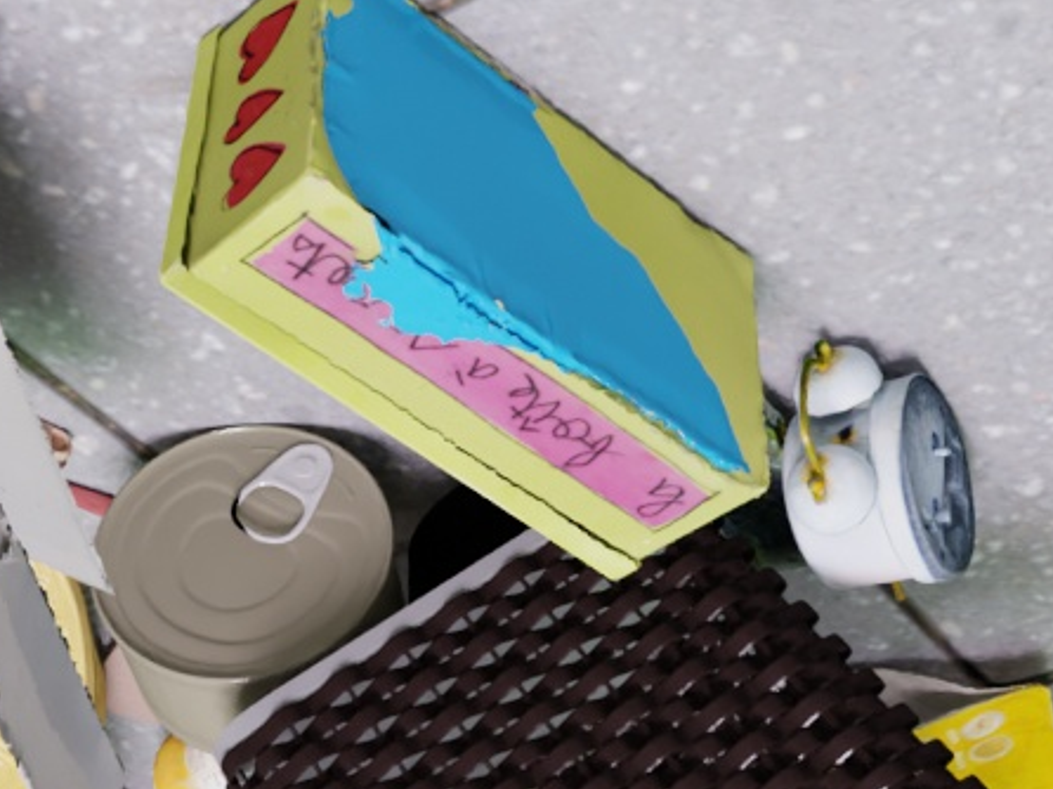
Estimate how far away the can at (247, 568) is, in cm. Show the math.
Edge pixels: (118, 657), (361, 460)
Physical size ≈ 13.4 cm
Size in pixels = √((361 − 118)² + (657 − 460)²) = 313 px
Focal length ≈ 2170 px
Depth = focal length × physical size / size in pixels = 2170 × 13.4 / 313 = 92.9 cm
